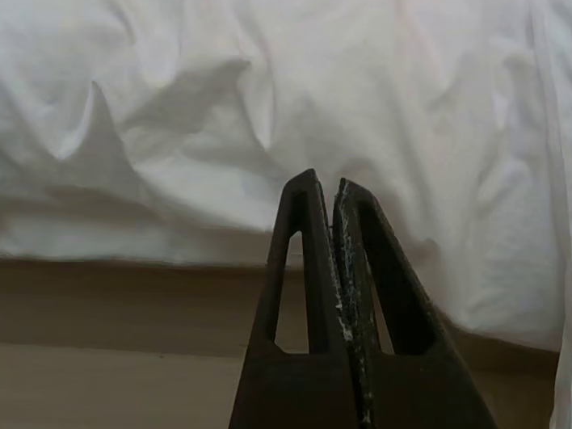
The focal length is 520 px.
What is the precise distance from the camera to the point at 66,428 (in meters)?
0.799

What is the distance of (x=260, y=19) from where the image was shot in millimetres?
415

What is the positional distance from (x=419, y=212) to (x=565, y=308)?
0.515ft

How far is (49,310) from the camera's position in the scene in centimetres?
83.0

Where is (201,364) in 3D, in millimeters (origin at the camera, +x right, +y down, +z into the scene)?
(-140, 249, 868)

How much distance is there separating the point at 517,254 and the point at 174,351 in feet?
2.028

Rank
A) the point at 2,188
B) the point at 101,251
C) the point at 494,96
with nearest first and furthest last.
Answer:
the point at 494,96, the point at 2,188, the point at 101,251

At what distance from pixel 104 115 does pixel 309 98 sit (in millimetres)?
170

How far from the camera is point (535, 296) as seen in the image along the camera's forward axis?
45.3 cm

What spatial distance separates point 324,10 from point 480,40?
0.122 meters

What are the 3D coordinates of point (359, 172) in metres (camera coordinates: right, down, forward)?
(0.056, -0.032, 0.401)

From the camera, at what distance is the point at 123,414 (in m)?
0.810

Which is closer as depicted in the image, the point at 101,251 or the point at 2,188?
the point at 2,188

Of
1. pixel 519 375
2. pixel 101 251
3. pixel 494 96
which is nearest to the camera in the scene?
pixel 494 96

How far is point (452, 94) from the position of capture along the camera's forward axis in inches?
15.44

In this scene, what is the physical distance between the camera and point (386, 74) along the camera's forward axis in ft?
1.303

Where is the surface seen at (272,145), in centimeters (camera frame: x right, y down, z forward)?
(-1.0, -5.3, 41.0)

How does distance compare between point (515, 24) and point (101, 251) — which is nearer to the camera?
point (515, 24)

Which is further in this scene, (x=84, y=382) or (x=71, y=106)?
(x=84, y=382)

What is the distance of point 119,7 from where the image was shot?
0.446m

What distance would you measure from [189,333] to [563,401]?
1.820 feet

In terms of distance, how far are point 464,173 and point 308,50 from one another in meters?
0.152

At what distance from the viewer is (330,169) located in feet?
1.334
